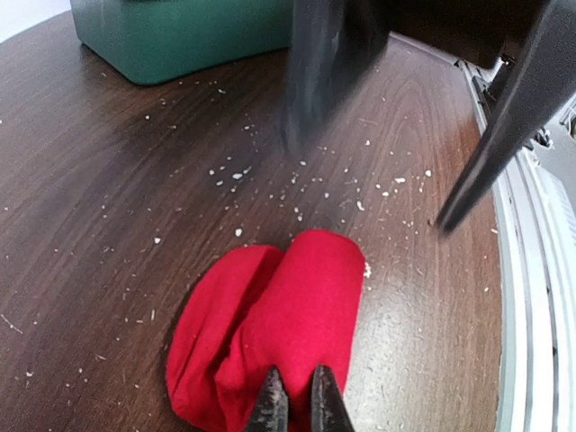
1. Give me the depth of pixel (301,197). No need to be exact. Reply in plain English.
The z-distance from the camera to pixel (301,197) is 7 inches.
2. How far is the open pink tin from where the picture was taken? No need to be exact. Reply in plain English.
I can't answer that: there isn't an open pink tin in the photo.
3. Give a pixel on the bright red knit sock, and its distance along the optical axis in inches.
(288,315), 4 inches
